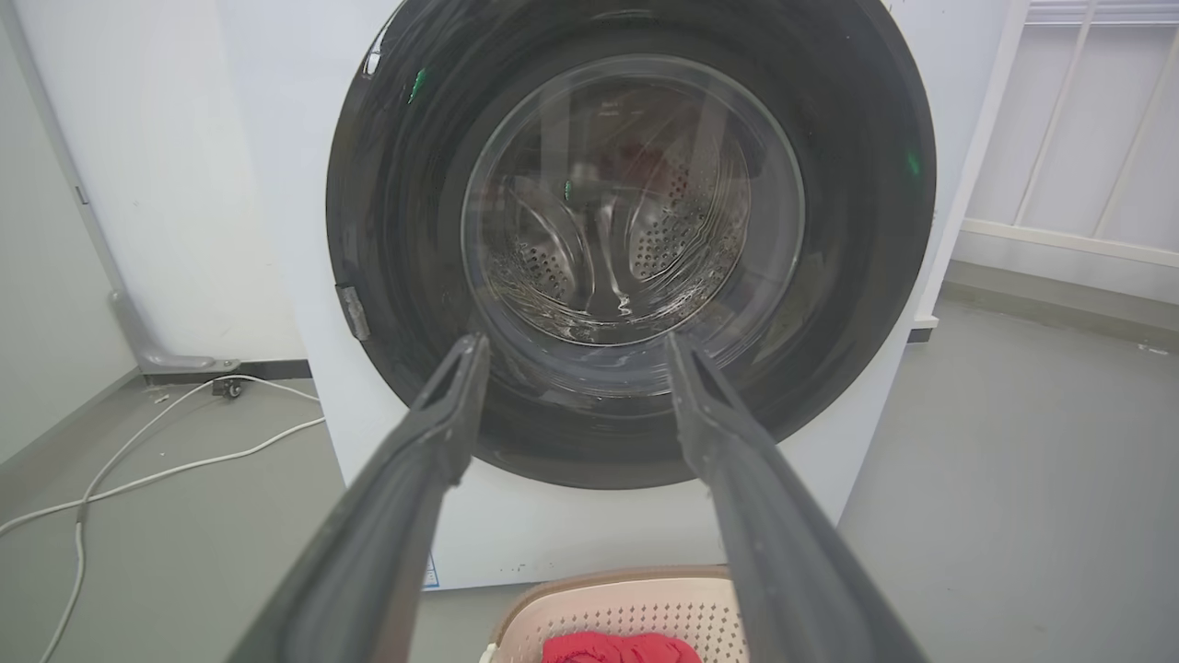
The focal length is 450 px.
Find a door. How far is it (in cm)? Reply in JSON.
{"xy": [396, 230], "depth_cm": 34.8}
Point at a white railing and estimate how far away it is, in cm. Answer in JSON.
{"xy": [1074, 237], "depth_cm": 134.6}
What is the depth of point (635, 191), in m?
0.419
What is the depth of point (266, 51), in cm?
30.3
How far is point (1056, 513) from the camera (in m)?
0.712
